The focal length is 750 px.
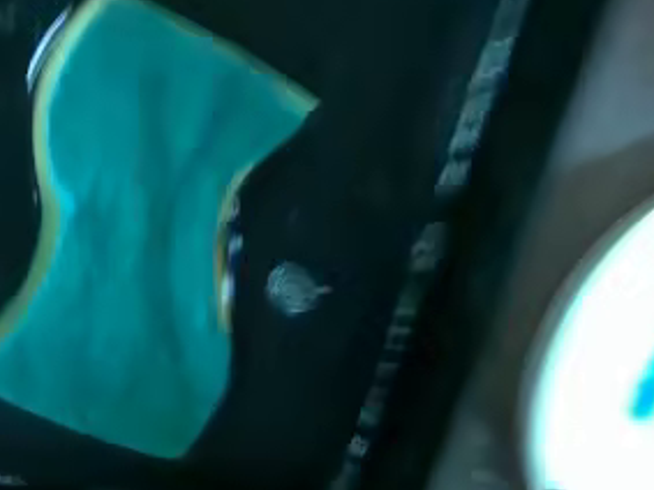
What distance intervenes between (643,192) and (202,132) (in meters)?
0.172

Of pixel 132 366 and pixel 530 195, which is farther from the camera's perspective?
pixel 530 195

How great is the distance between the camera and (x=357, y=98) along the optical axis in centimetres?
24.5

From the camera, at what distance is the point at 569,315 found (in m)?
0.296

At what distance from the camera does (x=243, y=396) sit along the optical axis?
25.6 cm

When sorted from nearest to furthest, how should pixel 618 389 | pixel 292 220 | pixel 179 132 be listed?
1. pixel 179 132
2. pixel 292 220
3. pixel 618 389

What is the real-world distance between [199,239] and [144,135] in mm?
35

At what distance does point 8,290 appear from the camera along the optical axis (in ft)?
0.716

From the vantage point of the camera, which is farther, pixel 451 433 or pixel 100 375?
pixel 451 433

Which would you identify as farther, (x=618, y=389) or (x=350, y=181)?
(x=618, y=389)

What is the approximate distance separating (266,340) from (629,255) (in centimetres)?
14.1

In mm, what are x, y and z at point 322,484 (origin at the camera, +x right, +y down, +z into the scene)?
(-3, 89, 278)

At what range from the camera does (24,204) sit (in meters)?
0.214

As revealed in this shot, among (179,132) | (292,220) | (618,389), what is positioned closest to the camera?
(179,132)

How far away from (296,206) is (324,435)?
0.283 feet

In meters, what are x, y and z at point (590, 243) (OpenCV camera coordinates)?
(0.094, 0.000, 0.291)

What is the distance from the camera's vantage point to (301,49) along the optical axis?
0.770 ft

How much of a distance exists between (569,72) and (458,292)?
0.267 ft

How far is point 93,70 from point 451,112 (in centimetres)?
12.1

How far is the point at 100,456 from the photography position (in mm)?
243

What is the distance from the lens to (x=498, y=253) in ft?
0.888

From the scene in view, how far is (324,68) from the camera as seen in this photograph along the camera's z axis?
0.784ft

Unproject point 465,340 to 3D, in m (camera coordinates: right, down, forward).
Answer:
(0.048, 0.034, 0.275)
